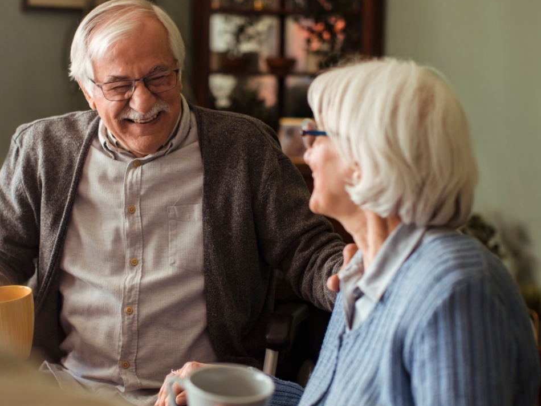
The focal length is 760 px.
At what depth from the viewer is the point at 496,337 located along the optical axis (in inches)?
38.6

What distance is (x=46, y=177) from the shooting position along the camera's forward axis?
1.83 meters

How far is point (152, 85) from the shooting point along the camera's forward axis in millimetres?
1787

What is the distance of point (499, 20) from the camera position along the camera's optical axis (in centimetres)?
340

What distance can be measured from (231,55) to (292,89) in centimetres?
40

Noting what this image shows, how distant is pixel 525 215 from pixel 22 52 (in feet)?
8.19

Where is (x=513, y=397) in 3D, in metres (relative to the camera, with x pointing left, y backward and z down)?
(-0.32, -1.04, 0.26)

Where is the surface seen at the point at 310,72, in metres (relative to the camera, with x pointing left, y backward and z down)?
(-0.22, -4.15, -0.70)

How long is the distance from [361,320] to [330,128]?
0.95 ft

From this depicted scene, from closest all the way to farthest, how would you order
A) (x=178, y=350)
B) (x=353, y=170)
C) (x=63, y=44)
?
(x=353, y=170) < (x=178, y=350) < (x=63, y=44)

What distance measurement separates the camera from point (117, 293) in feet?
5.73

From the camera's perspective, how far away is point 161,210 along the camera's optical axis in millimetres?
1796

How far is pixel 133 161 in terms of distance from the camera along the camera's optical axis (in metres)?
1.81

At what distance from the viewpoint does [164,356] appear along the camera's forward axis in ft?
5.68

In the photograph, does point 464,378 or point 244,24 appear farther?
point 244,24

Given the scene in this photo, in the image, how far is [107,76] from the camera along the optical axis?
1.77 metres

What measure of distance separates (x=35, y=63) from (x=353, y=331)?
3.07m

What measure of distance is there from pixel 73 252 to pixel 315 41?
2.58 meters

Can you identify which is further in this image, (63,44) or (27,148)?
(63,44)

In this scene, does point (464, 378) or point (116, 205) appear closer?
point (464, 378)

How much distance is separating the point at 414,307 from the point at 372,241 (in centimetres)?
19

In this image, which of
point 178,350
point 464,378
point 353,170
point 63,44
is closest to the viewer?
point 464,378

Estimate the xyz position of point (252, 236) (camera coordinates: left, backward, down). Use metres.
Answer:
(0.04, -1.81, 0.08)
